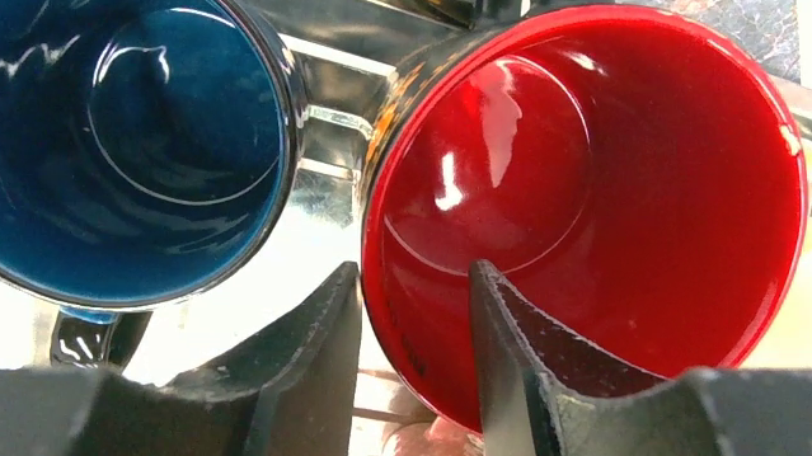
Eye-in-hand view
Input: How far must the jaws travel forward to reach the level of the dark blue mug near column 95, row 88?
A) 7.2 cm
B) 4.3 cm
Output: A) 7.2 cm
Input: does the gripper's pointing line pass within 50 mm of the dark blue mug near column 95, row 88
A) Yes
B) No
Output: B) No
